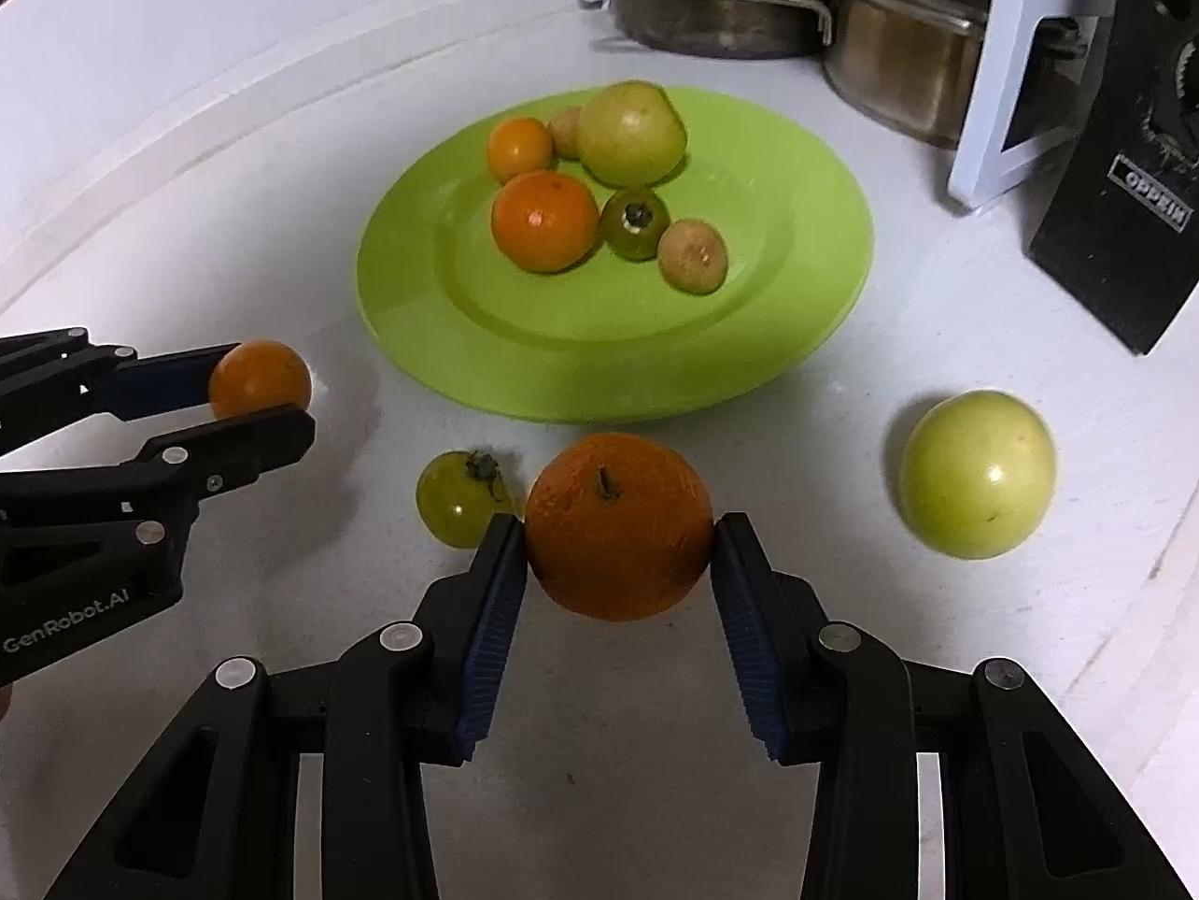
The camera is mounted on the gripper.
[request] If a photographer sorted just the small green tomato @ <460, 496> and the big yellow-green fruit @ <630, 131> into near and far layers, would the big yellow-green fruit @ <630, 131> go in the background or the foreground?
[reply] The background.
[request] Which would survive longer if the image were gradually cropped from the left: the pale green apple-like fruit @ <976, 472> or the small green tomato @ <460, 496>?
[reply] The pale green apple-like fruit.
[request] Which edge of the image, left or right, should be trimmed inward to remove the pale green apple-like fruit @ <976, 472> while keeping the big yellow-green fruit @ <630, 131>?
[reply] Right.
